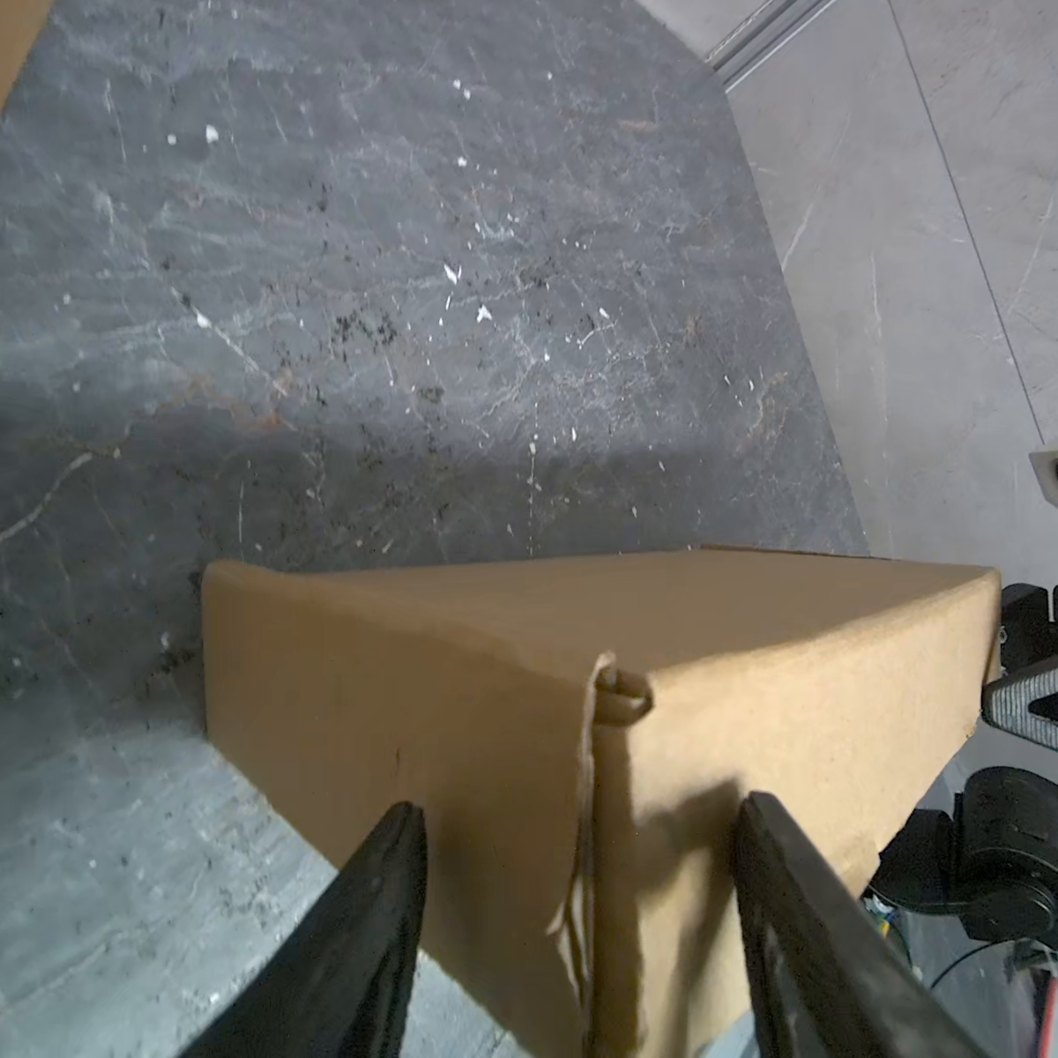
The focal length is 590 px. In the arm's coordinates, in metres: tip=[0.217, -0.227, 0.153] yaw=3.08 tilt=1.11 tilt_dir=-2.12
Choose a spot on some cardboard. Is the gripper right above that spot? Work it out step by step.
Cardboard: pixel (578, 703)
Going straight down, the gripper lands at: (576, 843)
Error right in the picture ≈ -0.020 m
Error up in the picture ≈ 0.016 m
Picture right, in the arm's axes = (cos(yaw), sin(yaw)) = (cos(3.08), sin(3.08)) = (-0.998, 0.062)
Picture up, in the arm's axes = (-sin(yaw), cos(yaw)) = (-0.062, -0.998)
Move = error right × picture right + error up × picture up = -0.020 × (-0.998, 0.062) + 0.016 × (-0.062, -0.998) = (0.019, -0.017) m
Target = tip + move = (0.217, -0.227) + (0.019, -0.017) = (0.236, -0.244) m
Length of the move = √(0.019² + (-0.017)²) = 0.025 m
Lined up (within 0.02 m)? 0.025 ≥ 0.02, so no
